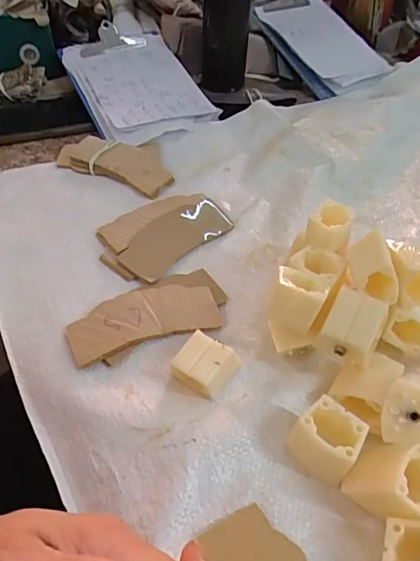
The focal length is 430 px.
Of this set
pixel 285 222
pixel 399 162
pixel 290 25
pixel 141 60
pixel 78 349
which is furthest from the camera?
pixel 290 25

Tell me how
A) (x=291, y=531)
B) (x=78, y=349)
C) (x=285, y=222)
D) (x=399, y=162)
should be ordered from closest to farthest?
(x=291, y=531) < (x=78, y=349) < (x=285, y=222) < (x=399, y=162)

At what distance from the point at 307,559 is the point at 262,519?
30 mm

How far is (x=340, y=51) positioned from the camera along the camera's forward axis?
2.306 feet

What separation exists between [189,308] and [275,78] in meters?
0.488

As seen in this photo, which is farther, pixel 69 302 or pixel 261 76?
pixel 261 76

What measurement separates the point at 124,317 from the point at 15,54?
439 millimetres

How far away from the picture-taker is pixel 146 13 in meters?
0.622

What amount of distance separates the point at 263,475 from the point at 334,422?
5.5cm

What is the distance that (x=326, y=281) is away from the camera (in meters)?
0.281

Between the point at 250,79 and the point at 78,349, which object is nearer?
the point at 78,349

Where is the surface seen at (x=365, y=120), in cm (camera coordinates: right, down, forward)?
(19.6, -20.2, 54.1)

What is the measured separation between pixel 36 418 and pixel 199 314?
0.441 ft

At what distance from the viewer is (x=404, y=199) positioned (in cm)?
46.0

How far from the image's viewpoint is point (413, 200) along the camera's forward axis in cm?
45.8

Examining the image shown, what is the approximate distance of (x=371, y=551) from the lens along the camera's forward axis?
23.7cm

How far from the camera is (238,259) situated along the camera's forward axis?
1.256ft

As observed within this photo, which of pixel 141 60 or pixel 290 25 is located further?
pixel 290 25

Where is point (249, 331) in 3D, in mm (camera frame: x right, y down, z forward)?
(30, 39, 330)

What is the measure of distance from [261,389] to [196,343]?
55 mm

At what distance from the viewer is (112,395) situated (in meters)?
0.287

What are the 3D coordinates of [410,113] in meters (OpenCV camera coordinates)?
(0.269, -0.224, 0.576)

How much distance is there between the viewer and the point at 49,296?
0.340 m
